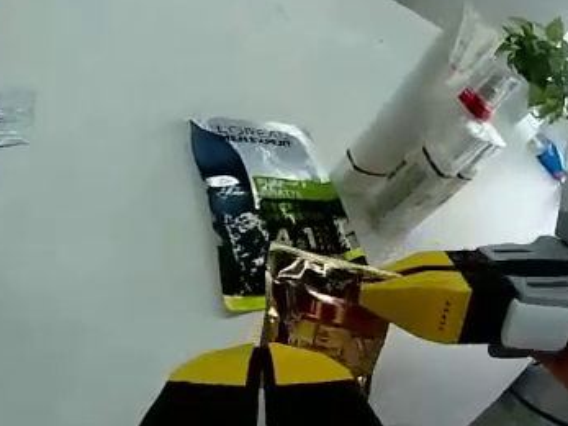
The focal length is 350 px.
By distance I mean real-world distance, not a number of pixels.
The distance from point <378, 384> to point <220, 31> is 389 mm.
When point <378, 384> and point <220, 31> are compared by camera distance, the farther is point <220, 31>.
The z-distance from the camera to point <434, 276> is 138 mm.
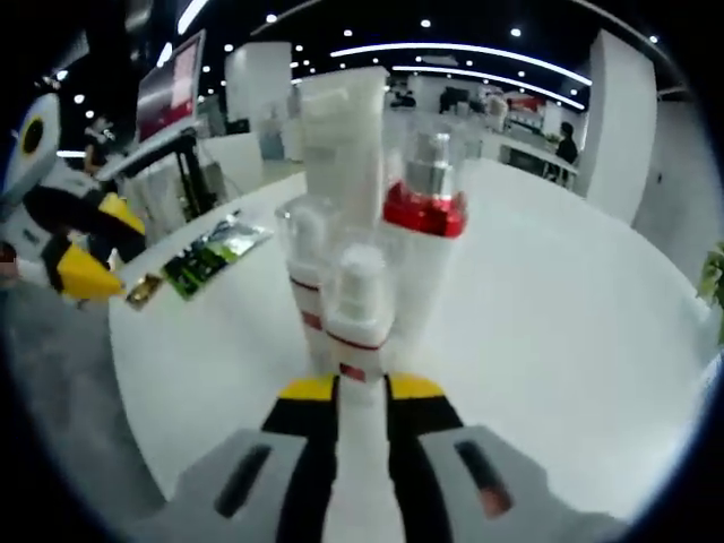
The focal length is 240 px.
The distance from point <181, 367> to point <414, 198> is 230 mm.
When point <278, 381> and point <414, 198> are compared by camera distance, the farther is point <278, 381>.
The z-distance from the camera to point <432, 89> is 3732 mm.
